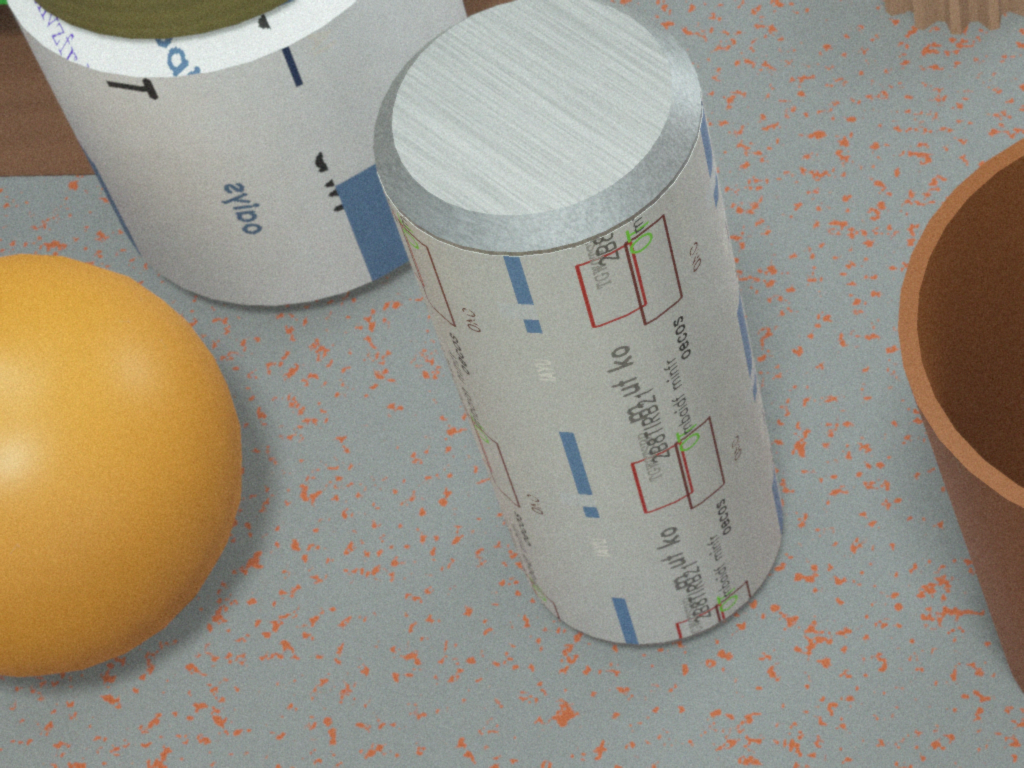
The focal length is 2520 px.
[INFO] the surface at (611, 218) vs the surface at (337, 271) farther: The surface at (337, 271).
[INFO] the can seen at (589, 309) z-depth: 0.397m.
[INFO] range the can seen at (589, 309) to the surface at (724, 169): 0.165m.
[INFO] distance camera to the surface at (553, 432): 0.426m.
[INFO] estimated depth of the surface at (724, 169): 0.554m.
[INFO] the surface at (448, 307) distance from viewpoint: 0.408m.
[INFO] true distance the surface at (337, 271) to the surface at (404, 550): 0.066m.
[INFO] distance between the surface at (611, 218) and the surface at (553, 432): 0.055m.
